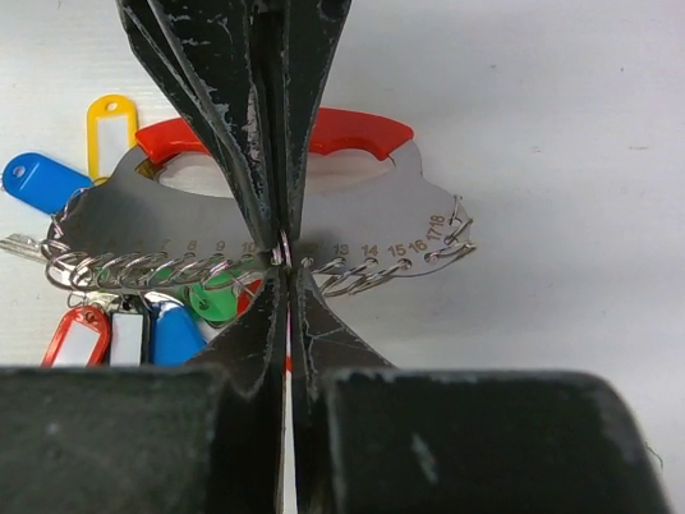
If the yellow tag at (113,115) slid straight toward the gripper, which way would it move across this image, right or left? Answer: right
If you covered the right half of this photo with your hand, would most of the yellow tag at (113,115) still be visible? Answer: yes
